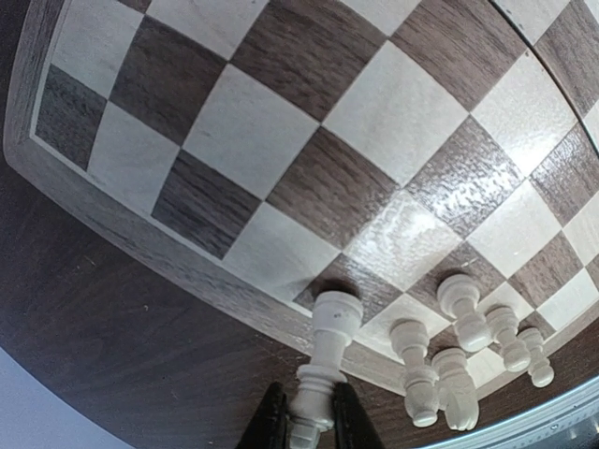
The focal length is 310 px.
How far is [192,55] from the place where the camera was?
0.241 feet

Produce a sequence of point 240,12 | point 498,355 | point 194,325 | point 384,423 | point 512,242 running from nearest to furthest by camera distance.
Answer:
point 240,12
point 512,242
point 498,355
point 194,325
point 384,423

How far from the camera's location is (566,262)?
100mm

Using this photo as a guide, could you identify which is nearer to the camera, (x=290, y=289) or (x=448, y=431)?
(x=290, y=289)

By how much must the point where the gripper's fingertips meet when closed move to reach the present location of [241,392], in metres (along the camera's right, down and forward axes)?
(-0.051, 0.063, 0.114)

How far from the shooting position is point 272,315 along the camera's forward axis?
124mm

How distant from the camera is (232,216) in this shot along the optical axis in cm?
10.0

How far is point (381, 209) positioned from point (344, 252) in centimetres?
2.0

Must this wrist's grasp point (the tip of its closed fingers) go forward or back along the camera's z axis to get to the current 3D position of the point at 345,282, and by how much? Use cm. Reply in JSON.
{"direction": "forward", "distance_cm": 1.8}

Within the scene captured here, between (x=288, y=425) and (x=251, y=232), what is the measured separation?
0.062 metres

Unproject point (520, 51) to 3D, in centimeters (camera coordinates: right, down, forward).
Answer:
(6.0, -5.1, 6.5)

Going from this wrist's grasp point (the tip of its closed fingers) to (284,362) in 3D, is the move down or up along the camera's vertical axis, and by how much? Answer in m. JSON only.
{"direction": "down", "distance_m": 0.025}

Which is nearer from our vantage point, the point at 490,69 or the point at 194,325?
the point at 490,69

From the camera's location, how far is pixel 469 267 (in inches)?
4.11

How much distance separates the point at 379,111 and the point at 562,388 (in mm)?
305

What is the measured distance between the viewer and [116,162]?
3.62 inches

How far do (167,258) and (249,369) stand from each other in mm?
110

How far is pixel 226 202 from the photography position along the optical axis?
0.321ft

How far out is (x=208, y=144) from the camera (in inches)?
3.45

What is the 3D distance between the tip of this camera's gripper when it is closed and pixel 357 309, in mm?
35

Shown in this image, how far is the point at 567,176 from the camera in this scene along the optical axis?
0.268 feet

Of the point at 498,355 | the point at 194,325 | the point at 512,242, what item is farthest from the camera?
the point at 194,325

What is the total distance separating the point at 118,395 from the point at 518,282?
0.338 meters

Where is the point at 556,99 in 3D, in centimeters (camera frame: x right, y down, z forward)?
(7.5, -4.1, 7.0)

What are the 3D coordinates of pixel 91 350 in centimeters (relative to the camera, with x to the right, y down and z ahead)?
(-17.8, 9.6, 20.4)

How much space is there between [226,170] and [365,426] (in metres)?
0.081

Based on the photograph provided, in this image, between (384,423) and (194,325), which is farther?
(384,423)
